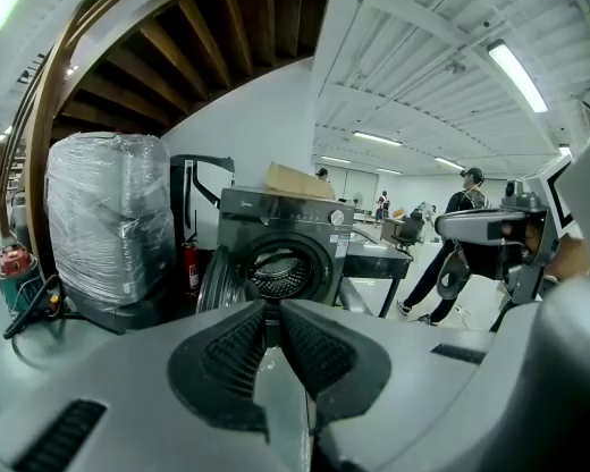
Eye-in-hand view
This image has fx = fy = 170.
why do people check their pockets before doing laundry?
so things like tissues, coins or keys don't get washed and make a mess or get damaged.
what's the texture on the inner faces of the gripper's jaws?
dark, ridged and bumpy
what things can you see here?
a front-loading washing machine, something bulky in plastic wrap, a red fire extinguisher, wooden stairs, ceiling lights, a few people and a dark gripper.
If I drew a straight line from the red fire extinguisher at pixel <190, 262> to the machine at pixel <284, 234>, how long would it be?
0.73m.
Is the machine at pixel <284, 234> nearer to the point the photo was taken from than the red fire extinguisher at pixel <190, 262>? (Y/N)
Y.
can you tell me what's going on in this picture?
a gripper is pointed at a dark front-loading washing machine with its door open, in a big bright room with people in the background.
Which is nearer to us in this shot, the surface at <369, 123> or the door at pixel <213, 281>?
The door at pixel <213, 281>.
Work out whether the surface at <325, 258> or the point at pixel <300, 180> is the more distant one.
The point at pixel <300, 180>.
